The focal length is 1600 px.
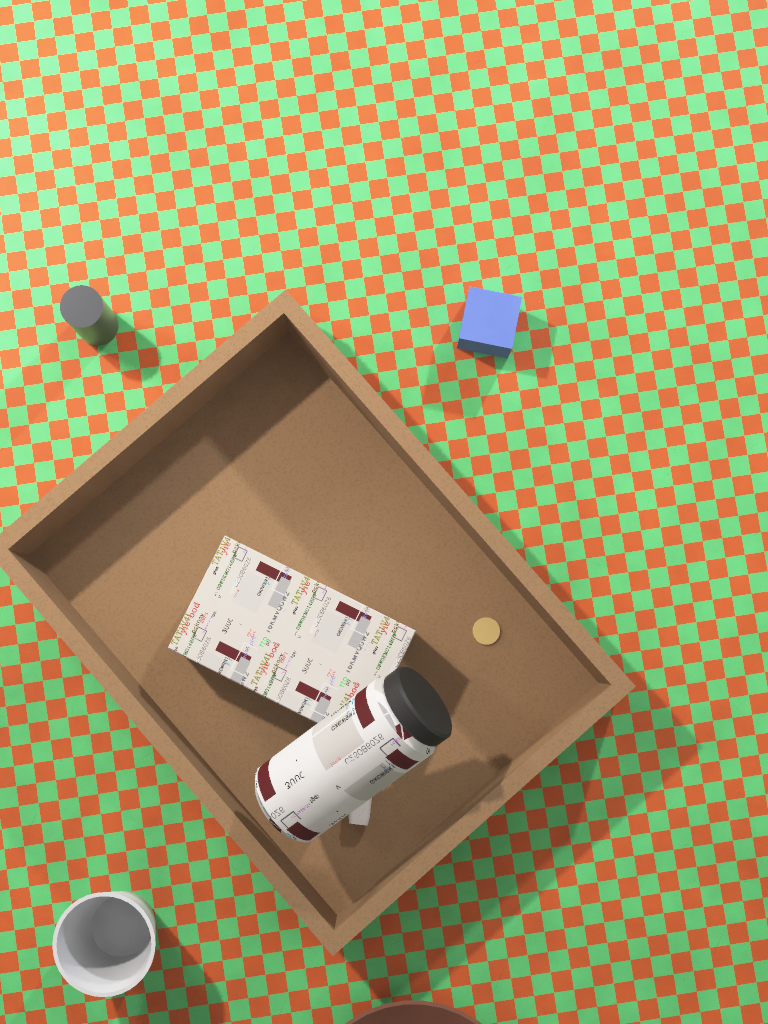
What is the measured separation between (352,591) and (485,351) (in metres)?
0.219

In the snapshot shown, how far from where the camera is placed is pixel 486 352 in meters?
1.285

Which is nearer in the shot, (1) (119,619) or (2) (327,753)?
(2) (327,753)

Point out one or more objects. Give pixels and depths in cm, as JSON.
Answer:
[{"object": "jar", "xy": [352, 754], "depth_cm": 113.0}, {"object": "box", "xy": [286, 633], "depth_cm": 120.7}]

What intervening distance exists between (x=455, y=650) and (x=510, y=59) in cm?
48.6

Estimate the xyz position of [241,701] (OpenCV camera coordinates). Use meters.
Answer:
(-0.113, 0.150, 1.265)

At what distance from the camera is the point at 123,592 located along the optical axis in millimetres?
1272

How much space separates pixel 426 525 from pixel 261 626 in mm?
163

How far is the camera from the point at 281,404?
1.286m

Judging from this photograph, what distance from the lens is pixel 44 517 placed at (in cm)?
120.5

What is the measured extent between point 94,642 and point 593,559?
1.304 ft

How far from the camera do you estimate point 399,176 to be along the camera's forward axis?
130.5cm

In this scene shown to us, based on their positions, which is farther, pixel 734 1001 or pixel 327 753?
pixel 734 1001

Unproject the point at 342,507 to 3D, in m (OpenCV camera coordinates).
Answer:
(-0.033, -0.004, 1.278)

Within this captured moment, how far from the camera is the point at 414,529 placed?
127.7cm

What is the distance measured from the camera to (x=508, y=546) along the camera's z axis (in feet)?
3.950

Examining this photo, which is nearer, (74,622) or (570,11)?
(74,622)

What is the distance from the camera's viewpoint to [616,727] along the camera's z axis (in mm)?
1267
